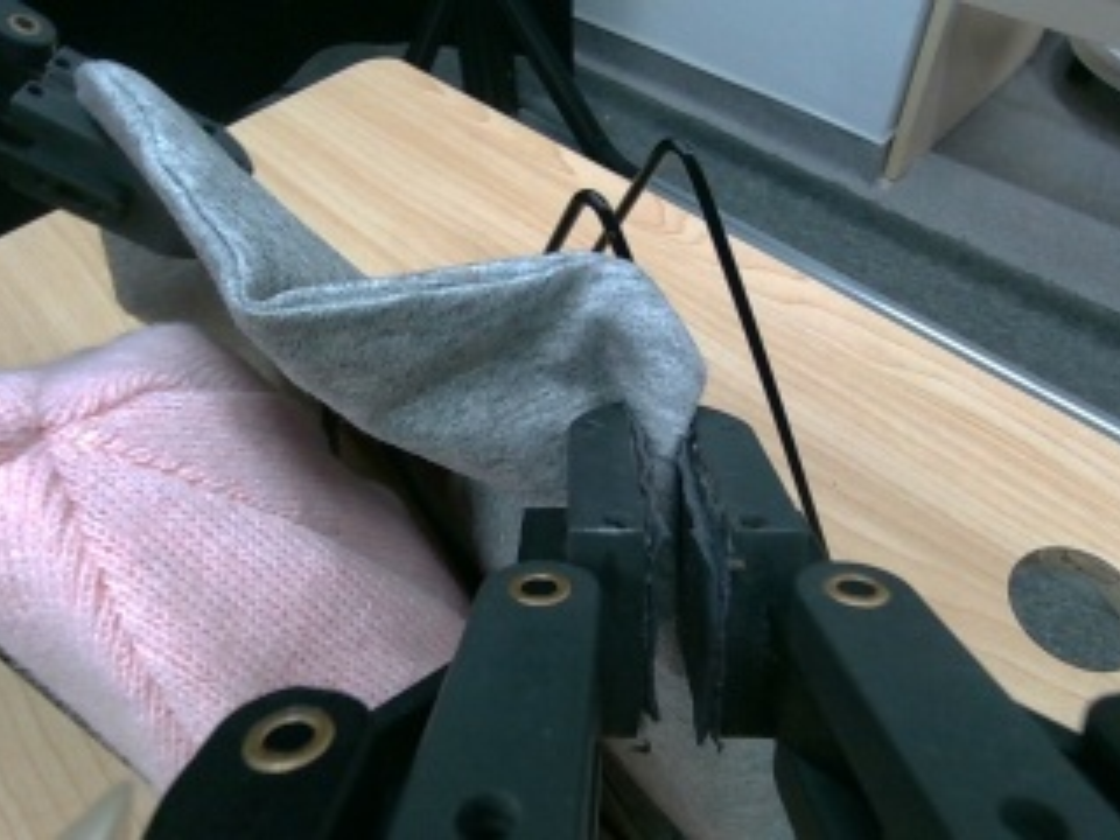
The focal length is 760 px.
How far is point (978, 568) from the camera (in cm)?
29.3
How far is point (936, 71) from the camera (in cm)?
123.6
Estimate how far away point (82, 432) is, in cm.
10.5
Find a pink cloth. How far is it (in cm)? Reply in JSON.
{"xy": [134, 519], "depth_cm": 10.0}
